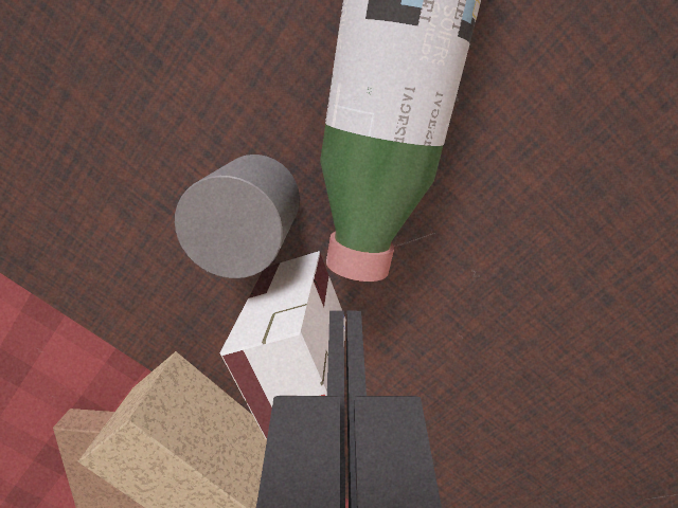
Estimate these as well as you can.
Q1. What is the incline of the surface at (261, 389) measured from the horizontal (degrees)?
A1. 0°

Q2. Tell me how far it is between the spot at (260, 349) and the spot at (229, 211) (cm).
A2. 5.4 cm

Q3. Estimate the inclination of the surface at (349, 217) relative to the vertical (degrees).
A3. 54°

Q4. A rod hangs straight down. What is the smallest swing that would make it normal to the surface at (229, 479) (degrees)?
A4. 90°

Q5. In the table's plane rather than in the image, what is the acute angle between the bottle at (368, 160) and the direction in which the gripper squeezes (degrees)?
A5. 81°

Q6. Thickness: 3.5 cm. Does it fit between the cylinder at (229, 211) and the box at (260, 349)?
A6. no

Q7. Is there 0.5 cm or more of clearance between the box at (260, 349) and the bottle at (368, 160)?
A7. yes

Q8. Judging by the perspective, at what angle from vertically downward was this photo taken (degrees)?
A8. 23°

